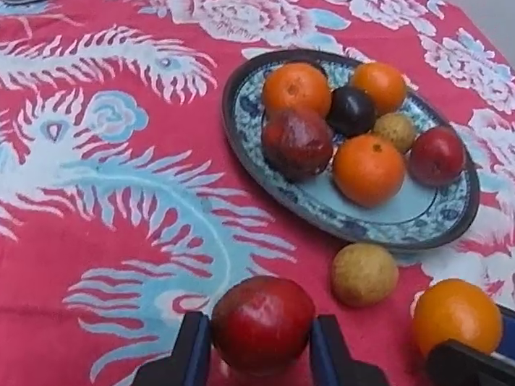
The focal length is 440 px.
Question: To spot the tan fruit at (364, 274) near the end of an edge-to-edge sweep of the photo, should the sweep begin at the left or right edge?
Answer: left

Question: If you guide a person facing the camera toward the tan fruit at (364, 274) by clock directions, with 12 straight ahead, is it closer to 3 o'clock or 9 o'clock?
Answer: 9 o'clock

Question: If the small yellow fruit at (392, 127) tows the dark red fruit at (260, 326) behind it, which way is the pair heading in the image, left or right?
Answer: right

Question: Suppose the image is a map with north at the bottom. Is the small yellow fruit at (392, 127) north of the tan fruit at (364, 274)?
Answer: no

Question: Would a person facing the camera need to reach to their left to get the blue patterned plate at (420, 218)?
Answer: yes

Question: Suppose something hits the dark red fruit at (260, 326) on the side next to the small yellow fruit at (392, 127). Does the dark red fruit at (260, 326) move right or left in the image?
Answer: left

